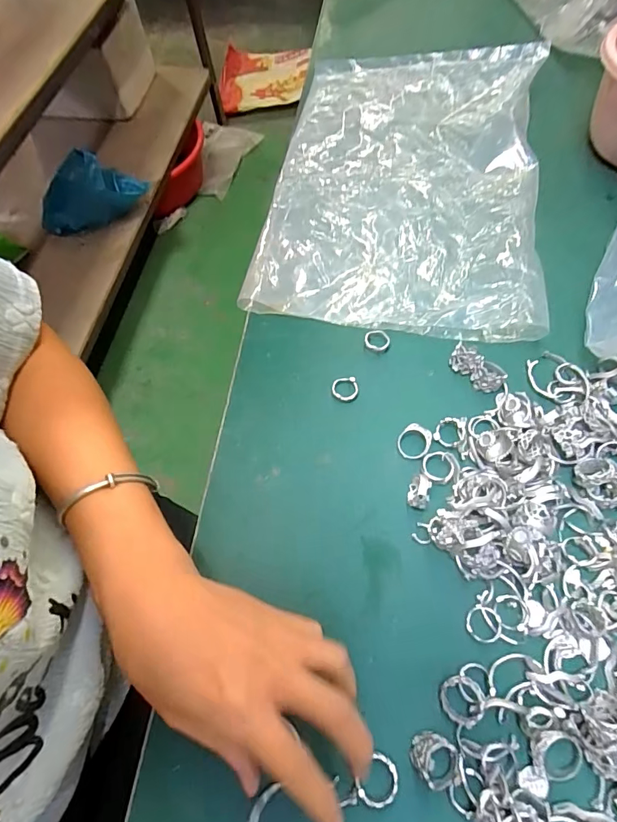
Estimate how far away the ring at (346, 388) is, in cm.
34.3
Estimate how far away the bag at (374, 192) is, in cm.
43.3
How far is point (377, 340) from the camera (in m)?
0.358
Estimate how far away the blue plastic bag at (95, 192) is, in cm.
110.2
